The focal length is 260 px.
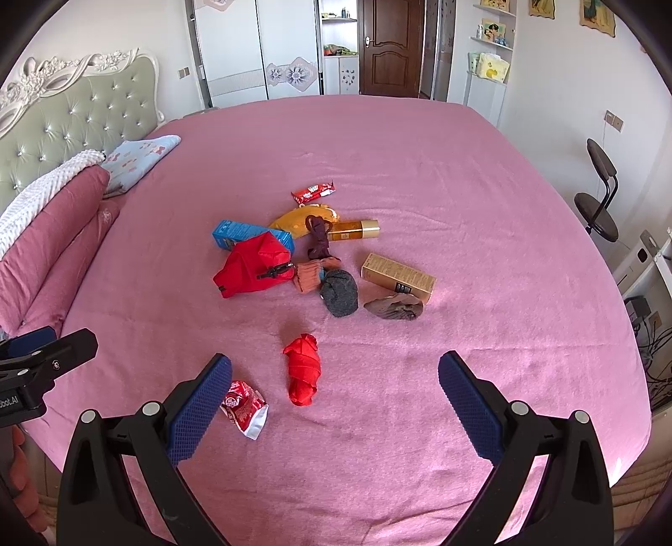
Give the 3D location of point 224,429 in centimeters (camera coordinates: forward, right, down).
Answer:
(30.6, -16.0, 21.3)

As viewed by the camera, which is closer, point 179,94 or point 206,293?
point 206,293

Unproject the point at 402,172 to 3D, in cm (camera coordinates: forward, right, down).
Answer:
(65.7, 18.8, -30.4)

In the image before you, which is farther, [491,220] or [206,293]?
[491,220]

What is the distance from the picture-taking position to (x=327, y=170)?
675mm

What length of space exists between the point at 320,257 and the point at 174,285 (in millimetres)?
316

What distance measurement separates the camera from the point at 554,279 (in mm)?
427

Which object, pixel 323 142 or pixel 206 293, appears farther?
pixel 323 142

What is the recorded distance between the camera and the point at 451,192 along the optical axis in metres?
0.60

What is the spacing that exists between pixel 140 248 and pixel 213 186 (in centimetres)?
28.5

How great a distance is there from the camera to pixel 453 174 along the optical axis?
0.66 m

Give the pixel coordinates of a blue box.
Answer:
(248, 233)

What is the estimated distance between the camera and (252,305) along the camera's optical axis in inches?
17.02

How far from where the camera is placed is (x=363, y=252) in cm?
48.9

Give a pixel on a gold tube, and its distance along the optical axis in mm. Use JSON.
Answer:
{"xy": [355, 230], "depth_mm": 495}

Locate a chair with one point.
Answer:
(596,216)

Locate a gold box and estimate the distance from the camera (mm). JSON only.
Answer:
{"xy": [398, 276], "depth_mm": 409}

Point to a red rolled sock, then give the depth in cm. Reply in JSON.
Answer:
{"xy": [303, 370], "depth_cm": 32.4}

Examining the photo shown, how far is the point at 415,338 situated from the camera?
0.38 metres

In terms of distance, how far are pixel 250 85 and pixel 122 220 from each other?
208.9cm

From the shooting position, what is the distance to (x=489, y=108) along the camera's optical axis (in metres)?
1.38

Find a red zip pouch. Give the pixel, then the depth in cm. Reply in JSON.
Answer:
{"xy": [254, 271], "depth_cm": 41.9}

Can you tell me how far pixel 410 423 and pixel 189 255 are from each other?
54.1cm
